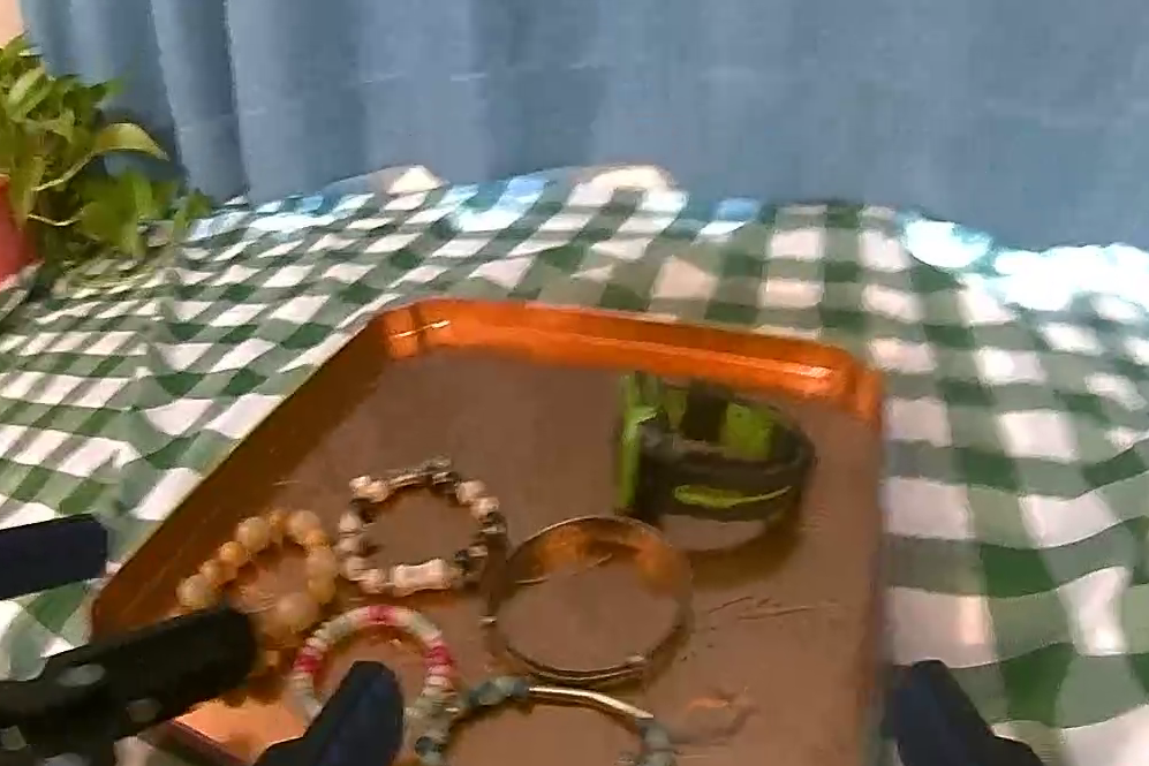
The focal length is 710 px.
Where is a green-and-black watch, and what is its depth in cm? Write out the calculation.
Location: (758, 460)
Endpoints: (619, 445), (812, 461)
Size in the image = √((812 - 619)² + (461 - 445)²) = 194 px
Actual size ≈ 6.6 cm
Distance from the camera = focal length · actual size / size in the image = 710 · 6.6 / 194 = 24.2 cm
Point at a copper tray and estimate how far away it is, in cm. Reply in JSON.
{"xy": [765, 699], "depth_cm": 18.4}
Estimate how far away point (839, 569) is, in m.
0.222
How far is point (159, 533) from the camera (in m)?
0.218
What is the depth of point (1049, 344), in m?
0.338
